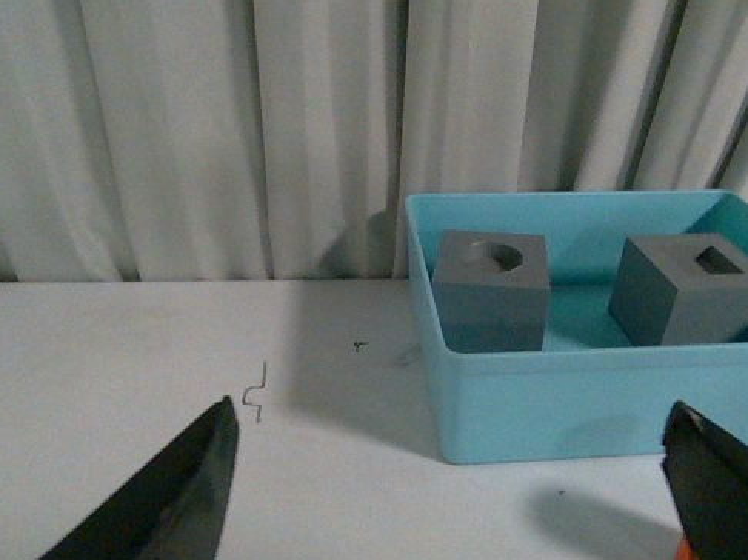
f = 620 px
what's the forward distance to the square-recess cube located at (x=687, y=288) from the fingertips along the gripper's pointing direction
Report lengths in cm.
approximately 32.3 centimetres
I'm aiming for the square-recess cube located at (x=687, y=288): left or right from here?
right
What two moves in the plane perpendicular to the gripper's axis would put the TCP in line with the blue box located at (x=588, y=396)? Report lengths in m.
right by 0.123 metres, then down by 0.191 metres
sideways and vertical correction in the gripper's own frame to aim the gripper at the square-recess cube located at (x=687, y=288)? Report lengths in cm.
right by 22.5 centimetres, then down by 17.1 centimetres
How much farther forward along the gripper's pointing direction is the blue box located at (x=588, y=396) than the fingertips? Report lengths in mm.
approximately 223 millimetres
